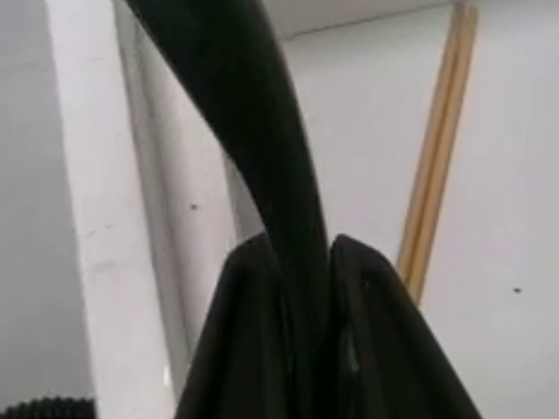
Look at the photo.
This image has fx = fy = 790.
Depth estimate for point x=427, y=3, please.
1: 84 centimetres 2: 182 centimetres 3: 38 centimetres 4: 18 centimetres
3: 38 centimetres
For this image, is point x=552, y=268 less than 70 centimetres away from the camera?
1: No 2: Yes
2: Yes
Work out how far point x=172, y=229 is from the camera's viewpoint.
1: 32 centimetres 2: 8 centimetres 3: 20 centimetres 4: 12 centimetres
3: 20 centimetres
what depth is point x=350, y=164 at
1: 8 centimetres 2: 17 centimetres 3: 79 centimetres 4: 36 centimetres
4: 36 centimetres
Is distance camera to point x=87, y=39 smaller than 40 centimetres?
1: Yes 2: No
1: Yes
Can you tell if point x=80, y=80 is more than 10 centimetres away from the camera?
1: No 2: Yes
2: Yes
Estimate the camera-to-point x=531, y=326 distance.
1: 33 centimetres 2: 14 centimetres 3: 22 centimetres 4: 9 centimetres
1: 33 centimetres
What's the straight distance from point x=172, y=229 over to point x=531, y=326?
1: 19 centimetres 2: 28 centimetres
1: 19 centimetres
